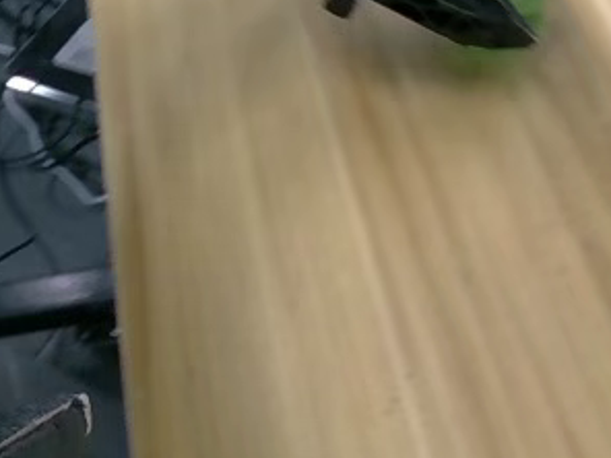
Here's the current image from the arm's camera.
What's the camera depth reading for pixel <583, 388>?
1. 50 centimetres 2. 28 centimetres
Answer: 2
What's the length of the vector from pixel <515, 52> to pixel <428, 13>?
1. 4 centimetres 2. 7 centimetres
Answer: 2
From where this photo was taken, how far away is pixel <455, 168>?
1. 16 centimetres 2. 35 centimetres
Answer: 2
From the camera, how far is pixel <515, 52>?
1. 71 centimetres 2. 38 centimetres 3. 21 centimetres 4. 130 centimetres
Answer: 2
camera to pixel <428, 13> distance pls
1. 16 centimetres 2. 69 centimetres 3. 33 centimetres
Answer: 3
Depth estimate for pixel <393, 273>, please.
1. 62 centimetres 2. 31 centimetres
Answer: 2
